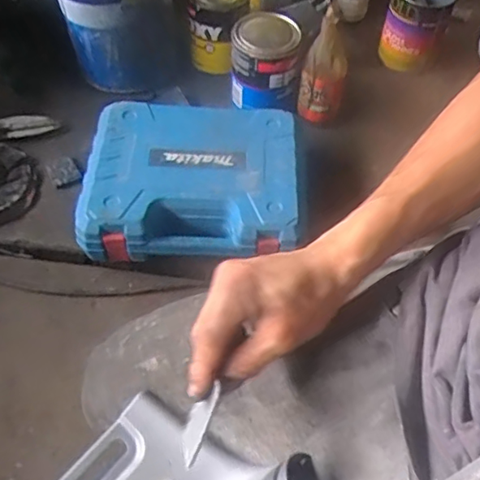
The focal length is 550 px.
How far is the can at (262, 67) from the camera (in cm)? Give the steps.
Opposite edges: (264, 11), (264, 109)
Actual size: about 15.3 cm
Size in pixels = 109 - 11 = 98 px
Depth = focal length * actual size / size in pixels = 550 * 15.3 / 98 = 85.9 cm
